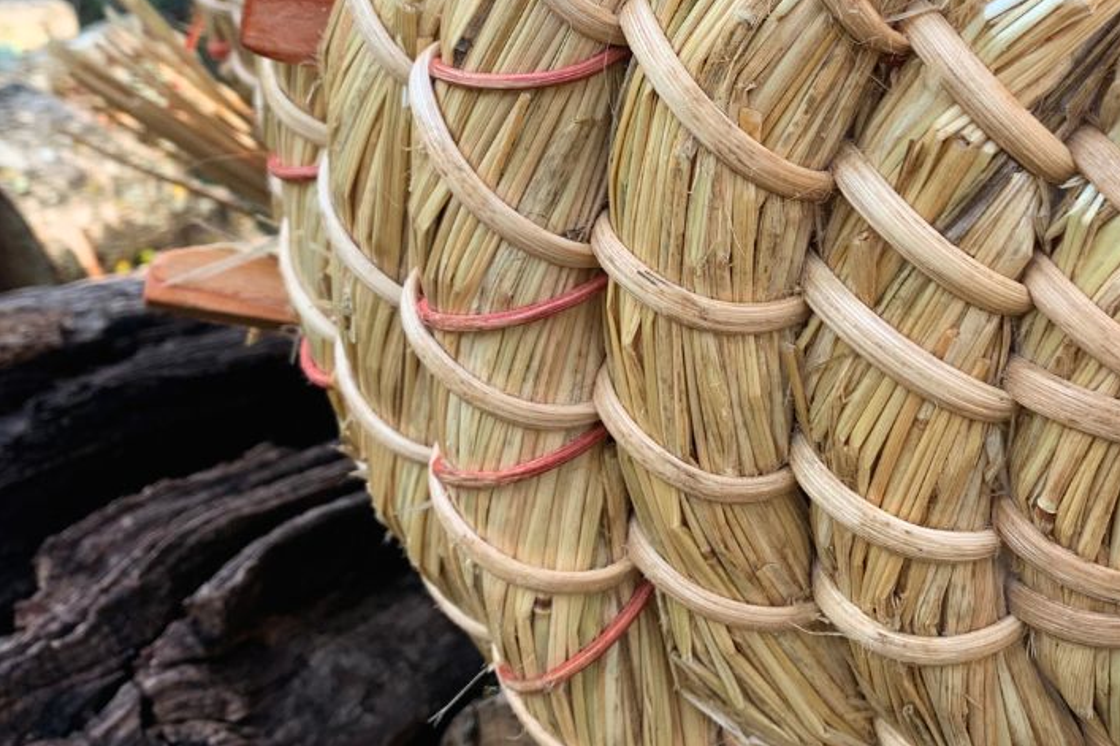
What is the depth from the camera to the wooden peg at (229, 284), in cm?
44.4
